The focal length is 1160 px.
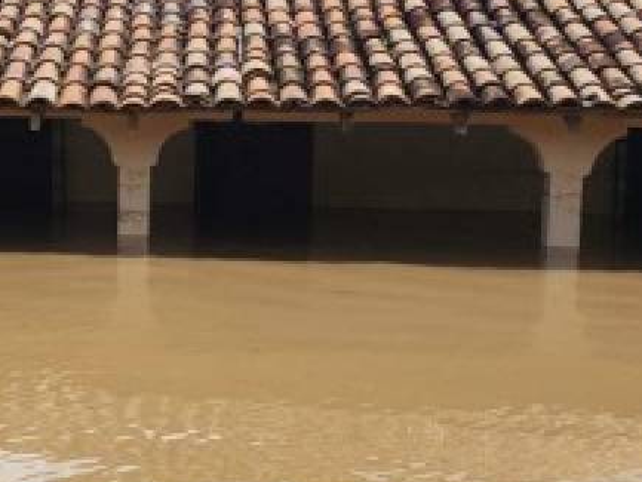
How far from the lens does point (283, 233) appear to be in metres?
13.3

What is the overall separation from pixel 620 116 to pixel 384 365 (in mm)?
4366

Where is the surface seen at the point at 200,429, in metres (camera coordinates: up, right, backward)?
(-0.98, -0.63, -6.09)

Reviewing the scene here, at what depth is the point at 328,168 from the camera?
50.9ft

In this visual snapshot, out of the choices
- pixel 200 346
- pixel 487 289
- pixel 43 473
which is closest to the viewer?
pixel 43 473

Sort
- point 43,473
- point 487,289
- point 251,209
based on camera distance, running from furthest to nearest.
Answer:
point 251,209 → point 487,289 → point 43,473

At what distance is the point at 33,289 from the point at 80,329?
58.2 inches

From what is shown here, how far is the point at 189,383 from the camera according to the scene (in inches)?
274

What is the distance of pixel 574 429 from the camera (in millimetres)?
6579

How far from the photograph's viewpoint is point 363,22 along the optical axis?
11.9 metres

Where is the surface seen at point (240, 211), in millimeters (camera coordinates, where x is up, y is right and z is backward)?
(379, -1028, -15000)

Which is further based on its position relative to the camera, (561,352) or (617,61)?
(617,61)

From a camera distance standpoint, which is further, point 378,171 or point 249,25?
point 378,171

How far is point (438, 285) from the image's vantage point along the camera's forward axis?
10442 millimetres

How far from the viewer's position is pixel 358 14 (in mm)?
12146

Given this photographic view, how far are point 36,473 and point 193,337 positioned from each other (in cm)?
293

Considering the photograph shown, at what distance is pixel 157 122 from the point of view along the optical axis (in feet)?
35.6

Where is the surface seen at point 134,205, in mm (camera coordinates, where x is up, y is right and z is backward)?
(342, -1804, -11198)

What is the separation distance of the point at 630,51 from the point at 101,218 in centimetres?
609

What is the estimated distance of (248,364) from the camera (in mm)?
7467

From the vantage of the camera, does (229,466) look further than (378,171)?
No

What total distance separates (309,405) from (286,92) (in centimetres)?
440

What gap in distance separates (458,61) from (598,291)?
2.44 metres
